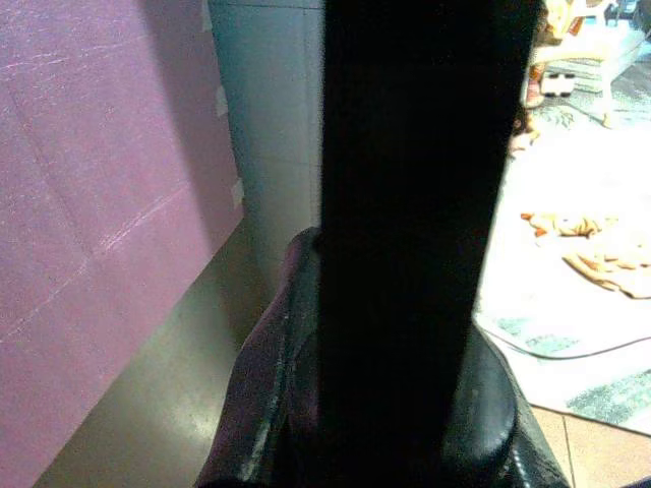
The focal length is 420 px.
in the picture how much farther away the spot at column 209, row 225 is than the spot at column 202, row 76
about 7.3 cm
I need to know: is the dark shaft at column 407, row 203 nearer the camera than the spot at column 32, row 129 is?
yep
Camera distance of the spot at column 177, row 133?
about 44.3 cm
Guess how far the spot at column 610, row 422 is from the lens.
about 86.0 cm
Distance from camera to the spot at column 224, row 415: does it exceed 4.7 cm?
yep
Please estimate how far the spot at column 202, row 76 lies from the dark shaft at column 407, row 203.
about 48.4 cm
